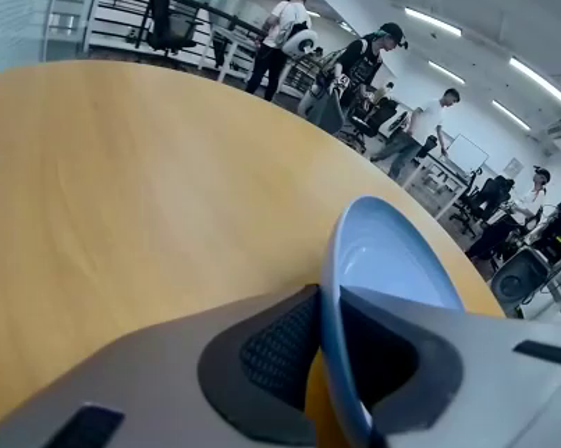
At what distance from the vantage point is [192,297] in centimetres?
15.1

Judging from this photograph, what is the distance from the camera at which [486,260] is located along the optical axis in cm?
286.2

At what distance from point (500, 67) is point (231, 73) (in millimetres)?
5968

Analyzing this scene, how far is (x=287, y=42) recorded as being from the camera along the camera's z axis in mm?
1806

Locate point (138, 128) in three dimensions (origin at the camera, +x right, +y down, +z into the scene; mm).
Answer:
(-187, -113, 235)

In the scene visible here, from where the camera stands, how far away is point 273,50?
6.492 ft

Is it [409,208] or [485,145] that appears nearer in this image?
[409,208]

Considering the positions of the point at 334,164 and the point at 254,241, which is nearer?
the point at 254,241

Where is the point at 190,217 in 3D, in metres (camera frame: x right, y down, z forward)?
(-0.083, -0.004, 0.193)

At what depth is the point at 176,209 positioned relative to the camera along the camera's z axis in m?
0.191

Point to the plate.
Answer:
(393, 269)

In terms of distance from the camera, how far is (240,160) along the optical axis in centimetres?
28.8

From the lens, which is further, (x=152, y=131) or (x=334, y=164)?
(x=334, y=164)

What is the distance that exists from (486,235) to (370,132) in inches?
106.79

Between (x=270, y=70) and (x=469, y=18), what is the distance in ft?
13.915

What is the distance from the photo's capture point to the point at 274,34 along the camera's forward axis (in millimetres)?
1815

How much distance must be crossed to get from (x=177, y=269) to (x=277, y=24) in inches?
108.01

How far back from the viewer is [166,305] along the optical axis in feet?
0.455
